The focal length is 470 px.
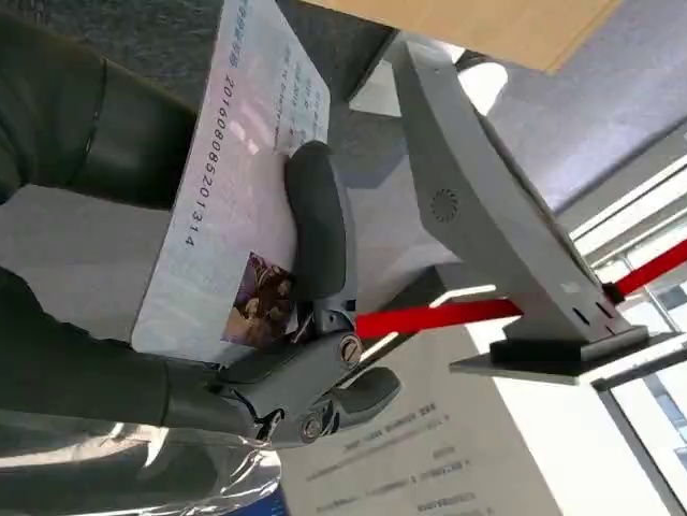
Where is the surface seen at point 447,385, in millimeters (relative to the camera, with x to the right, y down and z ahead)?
(721, 895, 3303)

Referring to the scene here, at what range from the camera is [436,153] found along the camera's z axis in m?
1.29

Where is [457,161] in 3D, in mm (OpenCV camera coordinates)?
(296, -251, 1235)

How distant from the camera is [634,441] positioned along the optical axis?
11.150ft

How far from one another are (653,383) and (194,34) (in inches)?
144.27

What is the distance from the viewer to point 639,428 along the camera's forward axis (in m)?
3.43

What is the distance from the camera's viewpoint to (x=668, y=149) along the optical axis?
2.84m

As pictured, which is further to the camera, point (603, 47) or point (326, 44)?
point (603, 47)

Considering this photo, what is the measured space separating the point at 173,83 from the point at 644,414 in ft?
12.28

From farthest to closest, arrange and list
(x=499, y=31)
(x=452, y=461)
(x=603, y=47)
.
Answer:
(x=452, y=461)
(x=603, y=47)
(x=499, y=31)

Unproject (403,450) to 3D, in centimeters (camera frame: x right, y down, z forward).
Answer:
(45.9, 150.9, 364.6)

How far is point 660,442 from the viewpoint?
10.916 feet

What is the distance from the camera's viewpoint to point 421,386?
3.51 metres

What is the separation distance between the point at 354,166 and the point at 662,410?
295.4 cm

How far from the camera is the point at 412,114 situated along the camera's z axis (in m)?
1.35

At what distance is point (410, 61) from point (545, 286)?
74.5cm

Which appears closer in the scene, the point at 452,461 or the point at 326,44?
the point at 326,44

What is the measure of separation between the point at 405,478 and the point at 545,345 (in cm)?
297.2

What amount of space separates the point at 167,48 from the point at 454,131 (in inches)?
30.97

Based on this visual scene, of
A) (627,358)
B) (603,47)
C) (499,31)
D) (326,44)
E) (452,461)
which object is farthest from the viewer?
(452,461)

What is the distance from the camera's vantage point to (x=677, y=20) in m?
1.91

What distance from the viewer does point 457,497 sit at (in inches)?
125.57
